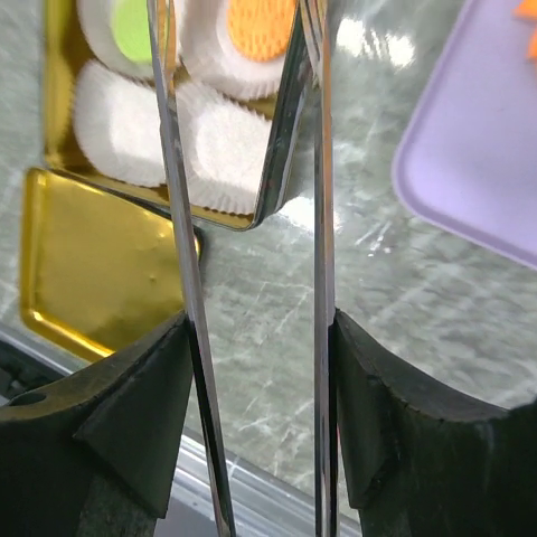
Is the claw currently positioned right of the gold tin at pixel (101, 280)?
Answer: Yes
Horizontally in the image, is the orange cookie at pixel (260, 22) on the left or the right of the lilac tray at pixel (510, 162)?
Answer: Left
Which side should the gripper move toward to increase its distance from the green cookie at pixel (130, 19)?
Answer: Right
Image-space vertical direction needed to move the green cookie at pixel (130, 19) onto the lilac tray at pixel (510, 162): up or down?
Answer: Down
